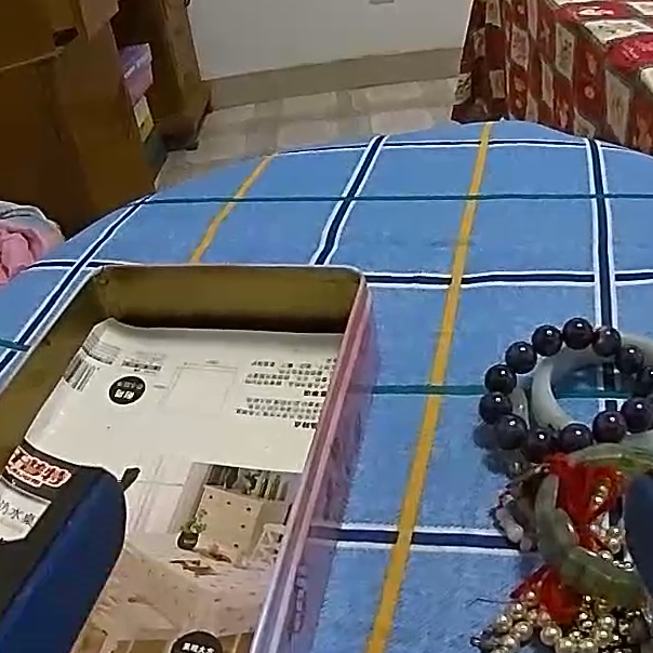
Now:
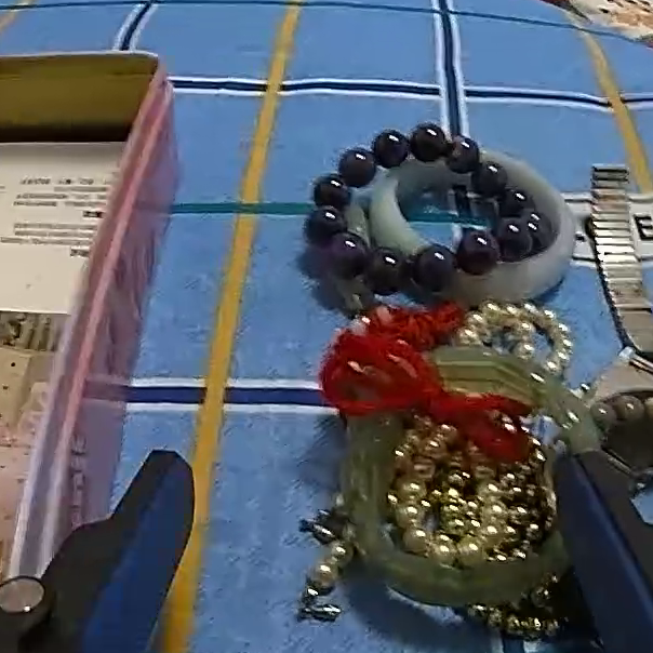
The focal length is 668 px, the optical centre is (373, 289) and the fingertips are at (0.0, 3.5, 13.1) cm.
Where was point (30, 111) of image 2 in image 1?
[254, 305]
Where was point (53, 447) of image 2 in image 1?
[285, 573]
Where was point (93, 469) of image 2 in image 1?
[310, 587]
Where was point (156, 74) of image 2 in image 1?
[359, 285]
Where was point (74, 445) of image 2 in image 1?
[299, 571]
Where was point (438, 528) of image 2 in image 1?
[565, 635]
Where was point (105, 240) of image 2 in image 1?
[325, 422]
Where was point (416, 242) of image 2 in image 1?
[564, 420]
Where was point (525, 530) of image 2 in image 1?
[627, 638]
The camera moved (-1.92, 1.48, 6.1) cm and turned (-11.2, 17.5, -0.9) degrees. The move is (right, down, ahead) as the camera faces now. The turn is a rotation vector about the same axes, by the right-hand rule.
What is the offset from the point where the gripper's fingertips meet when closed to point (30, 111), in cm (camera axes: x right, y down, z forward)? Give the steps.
In image 1: (254, 305)
Lens distortion: too large to triangulate
Estimated depth ≈ 22.7 cm
Right of the camera ≈ -13.3 cm
Down from the camera ≈ -6.9 cm
Offset = (right, down, depth) - fingertips = (-13.3, -6.9, 22.7) - (0.0, 3.5, 13.1) = (-13.3, -10.4, 9.6) cm
Is that point where the fingertips would close? no
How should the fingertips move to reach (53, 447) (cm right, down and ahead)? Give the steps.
In image 1: (285, 573)
Lens distortion: too large to triangulate
Estimated depth ≈ 12.0 cm
Right of the camera ≈ -6.4 cm
Down from the camera ≈ 3.1 cm
Offset = (right, down, depth) - fingertips = (-6.4, 3.1, 12.0) - (0.0, 3.5, 13.1) = (-6.4, -0.4, -1.1) cm
Is that point where the fingertips would close? no
